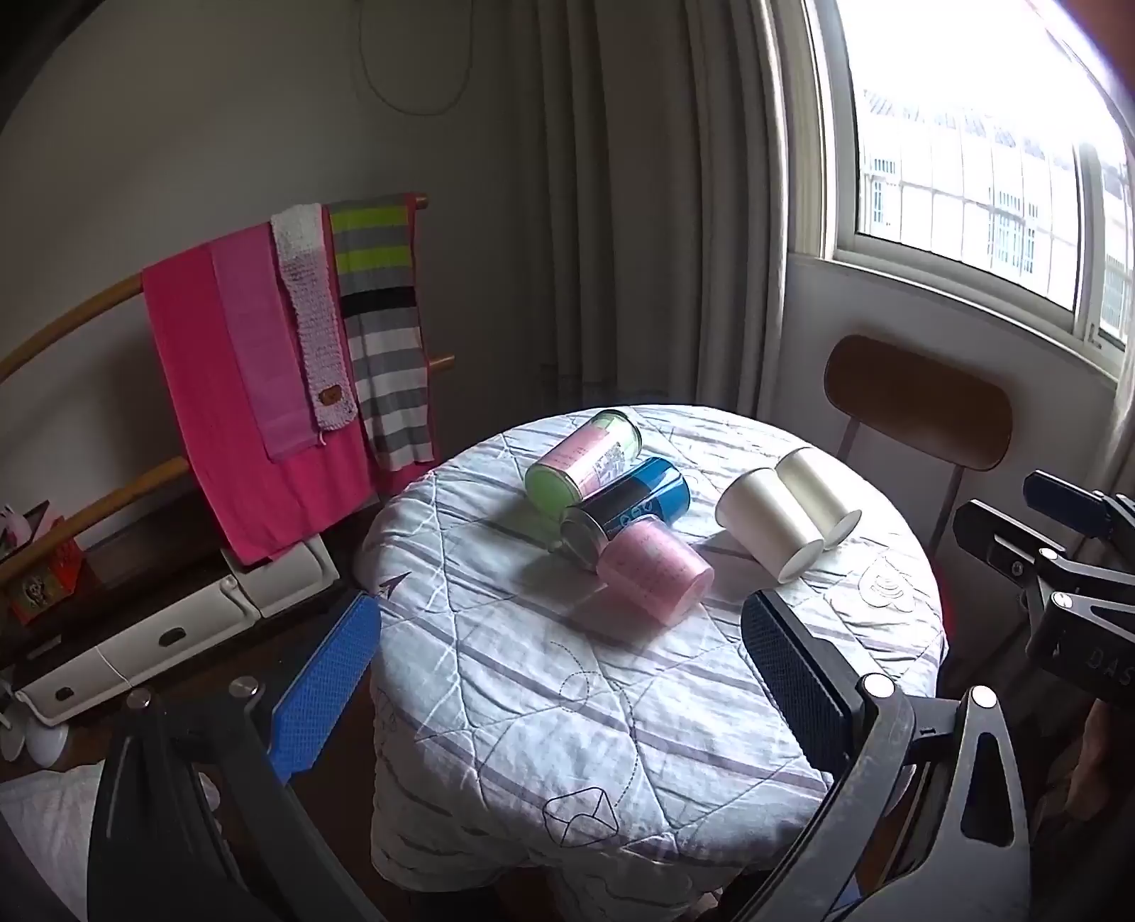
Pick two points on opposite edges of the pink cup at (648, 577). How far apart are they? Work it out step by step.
True size ≈ 5.8 cm
Opposite edges: (628, 599), (682, 540)
Size in pixels = √((682 - 628)² + (599 - 540)²) = 80 px
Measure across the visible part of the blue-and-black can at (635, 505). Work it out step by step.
True size ≈ 12.2 cm
Opposite edges: (565, 548), (683, 477)
Size in pixels = √((683 - 565)² + (548 - 477)²) = 138 px
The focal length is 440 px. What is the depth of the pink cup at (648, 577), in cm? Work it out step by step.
Distance = focal length · true size / size in pixels = 440 · 5.8 / 80 = 31.9 cm
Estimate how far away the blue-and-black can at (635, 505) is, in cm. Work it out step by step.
Distance = focal length · true size / size in pixels = 440 · 12.2 / 138 = 38.9 cm
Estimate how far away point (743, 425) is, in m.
0.565
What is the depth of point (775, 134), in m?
0.603
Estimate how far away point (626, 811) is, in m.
0.189
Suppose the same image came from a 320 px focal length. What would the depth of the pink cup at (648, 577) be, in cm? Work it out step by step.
Distance = focal length · true size / size in pixels = 320 · 5.8 / 80 = 23.2 cm
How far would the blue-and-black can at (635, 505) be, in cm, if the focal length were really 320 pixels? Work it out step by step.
Distance = focal length · true size / size in pixels = 320 · 12.2 / 138 = 28.3 cm
